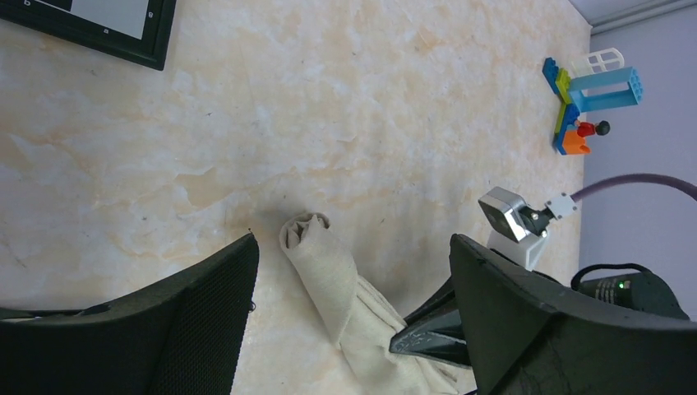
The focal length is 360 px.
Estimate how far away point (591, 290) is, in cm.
30.5
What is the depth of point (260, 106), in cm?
29.9
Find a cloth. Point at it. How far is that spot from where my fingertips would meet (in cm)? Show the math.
Where the fingertips would meet: pixel (354, 243), depth ≈ 14.9 cm
Cloth: pixel (362, 318), depth ≈ 30.5 cm
Ahead = object depth - fingertip depth = 30.5 - 14.9 = 15.6 cm
Right of the fingertips ≈ 0.7 cm
Down from the fingertips ≈ 8.5 cm
Total distance = √(ahead² + right² + down²) = √(15.6² + 0.7² + 8.5²) = 17.8 cm
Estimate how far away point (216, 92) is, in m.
0.28
